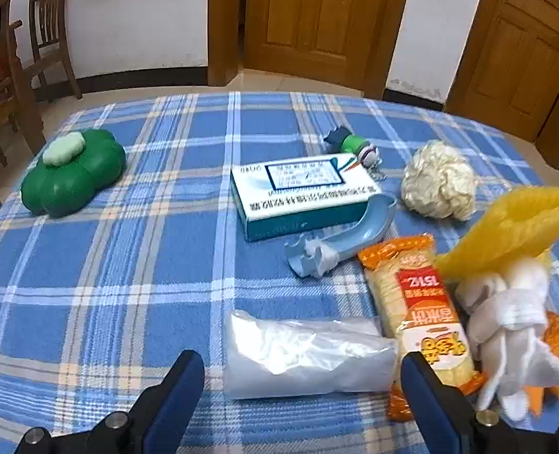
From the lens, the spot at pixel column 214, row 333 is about 6 inches away.
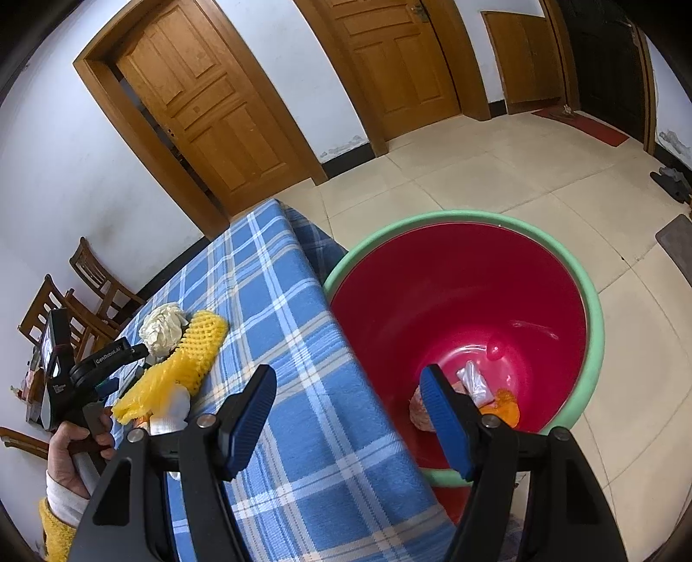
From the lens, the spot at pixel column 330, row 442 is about 5 inches away.
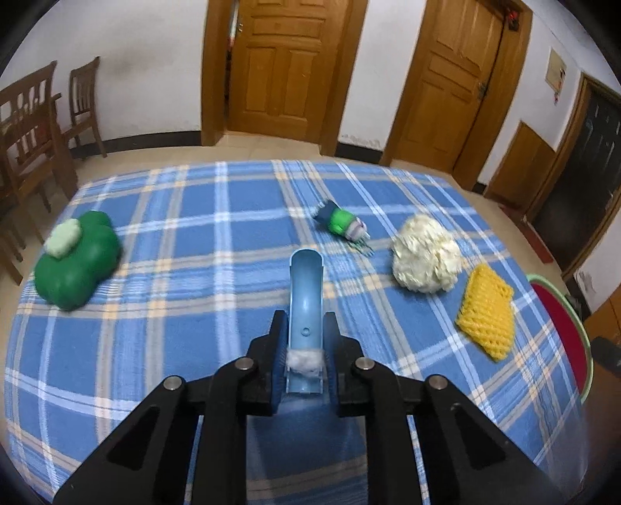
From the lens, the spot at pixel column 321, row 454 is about 4 inches away.
